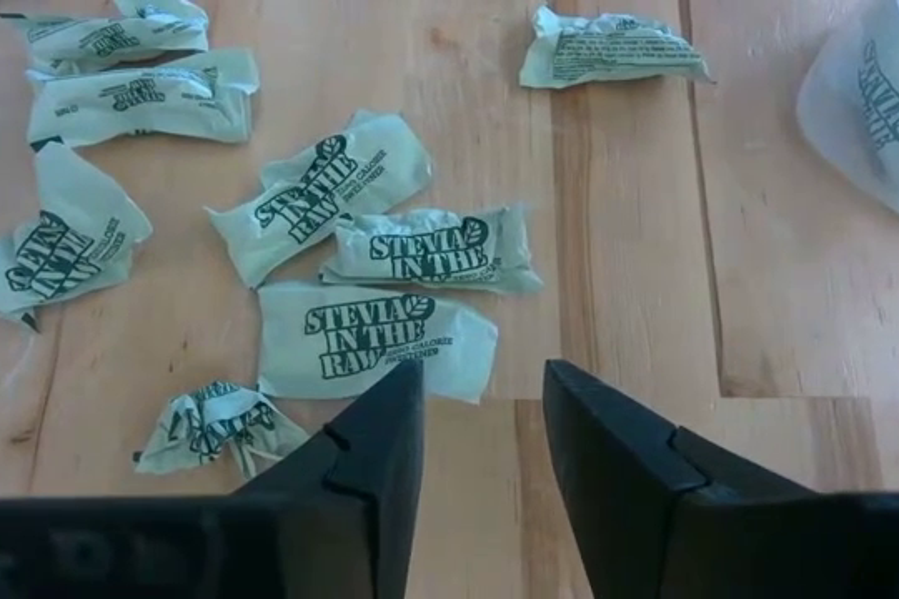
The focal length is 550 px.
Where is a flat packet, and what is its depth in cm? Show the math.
Location: (377, 338)
Opposite edges: (260, 339), (495, 345)
Apparent size = √((495 - 260)² + (345 - 339)²) = 235 px
Actual size ≈ 6.0 cm
Distance from the camera = focal length · actual size / apparent size = 550 · 6.0 / 235 = 14.0 cm
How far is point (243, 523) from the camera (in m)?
0.033
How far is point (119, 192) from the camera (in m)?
0.127
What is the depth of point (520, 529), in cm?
13.5
